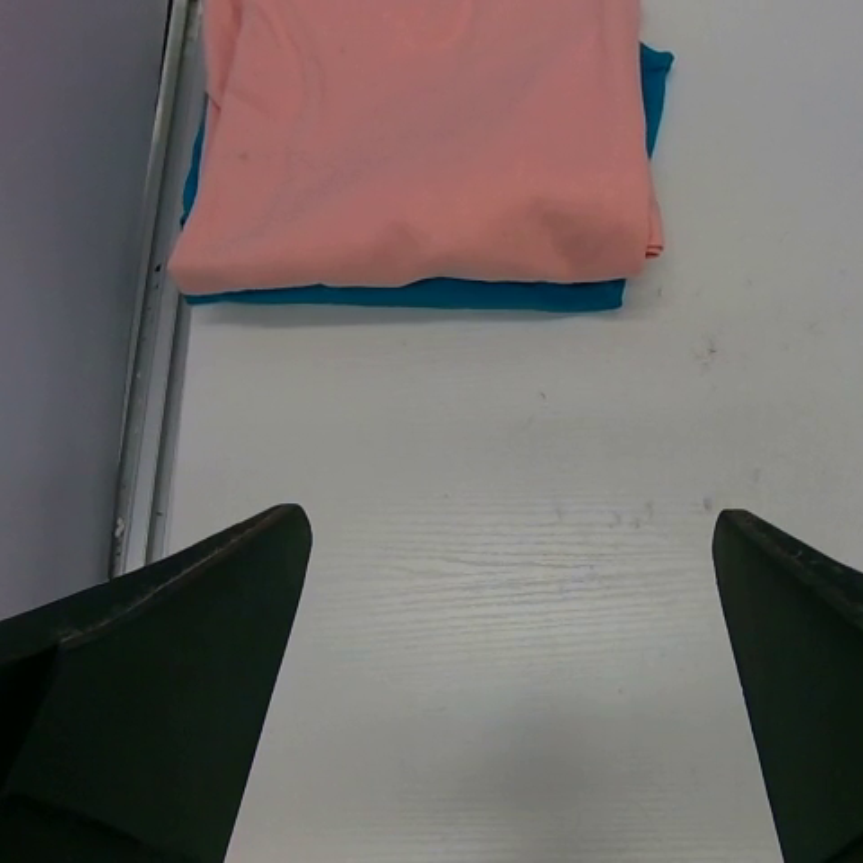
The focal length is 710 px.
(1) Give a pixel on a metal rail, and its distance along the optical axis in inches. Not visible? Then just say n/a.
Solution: (148, 358), 16 inches
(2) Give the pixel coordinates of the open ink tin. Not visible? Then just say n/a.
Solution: n/a
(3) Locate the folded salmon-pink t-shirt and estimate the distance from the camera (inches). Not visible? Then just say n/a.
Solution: (419, 144), 13 inches
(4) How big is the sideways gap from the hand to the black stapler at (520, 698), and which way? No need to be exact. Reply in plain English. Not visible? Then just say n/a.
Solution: n/a
